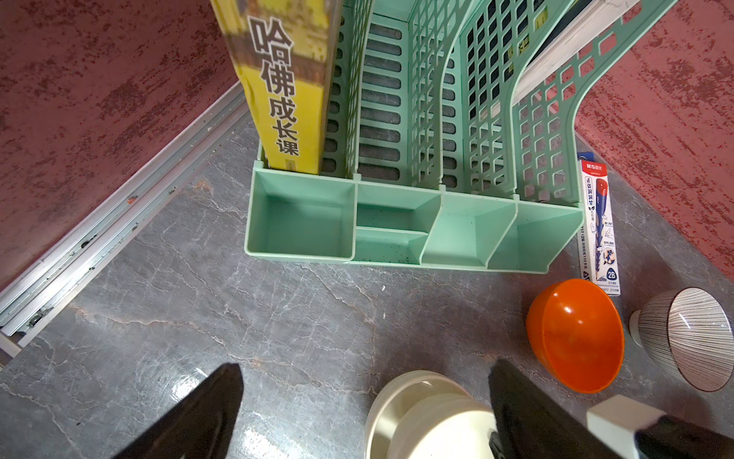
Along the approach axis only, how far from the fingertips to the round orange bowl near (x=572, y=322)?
18.4 centimeters

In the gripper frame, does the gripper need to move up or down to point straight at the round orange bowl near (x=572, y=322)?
Down

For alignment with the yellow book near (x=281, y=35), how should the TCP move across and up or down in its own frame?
3.1 centimeters left / 10.4 centimeters up

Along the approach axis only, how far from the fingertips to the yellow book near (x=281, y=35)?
5.2 centimeters

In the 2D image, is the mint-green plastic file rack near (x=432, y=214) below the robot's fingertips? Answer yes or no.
No

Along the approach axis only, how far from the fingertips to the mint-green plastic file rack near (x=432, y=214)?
16.5 centimeters

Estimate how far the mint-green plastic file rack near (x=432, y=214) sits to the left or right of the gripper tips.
6.5 centimeters right

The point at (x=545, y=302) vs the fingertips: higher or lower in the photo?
Higher

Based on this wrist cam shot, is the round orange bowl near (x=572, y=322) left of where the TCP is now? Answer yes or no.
No

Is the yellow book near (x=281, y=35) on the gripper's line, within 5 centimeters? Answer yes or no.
No

